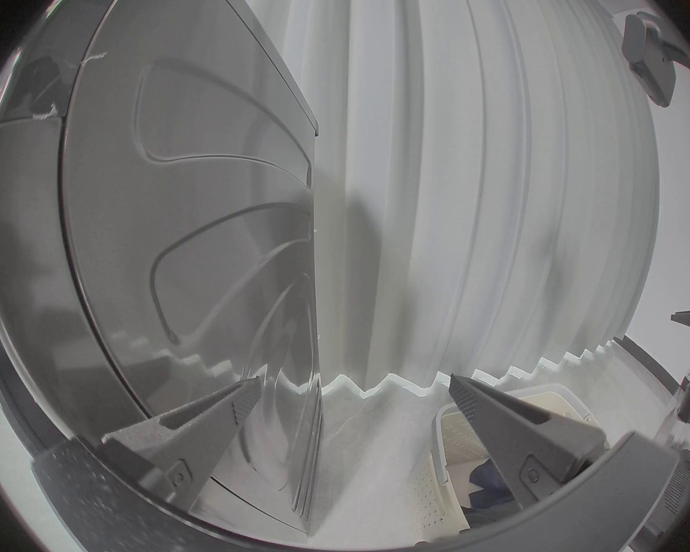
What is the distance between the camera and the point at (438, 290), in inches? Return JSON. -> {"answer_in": 23.3}
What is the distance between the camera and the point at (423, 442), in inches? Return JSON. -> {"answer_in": 20.2}
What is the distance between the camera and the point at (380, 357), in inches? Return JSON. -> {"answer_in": 26.5}
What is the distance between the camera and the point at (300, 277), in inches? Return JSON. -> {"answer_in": 11.4}
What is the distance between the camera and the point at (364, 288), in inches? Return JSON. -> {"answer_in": 23.2}
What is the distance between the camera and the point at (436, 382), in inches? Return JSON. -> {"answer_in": 29.7}
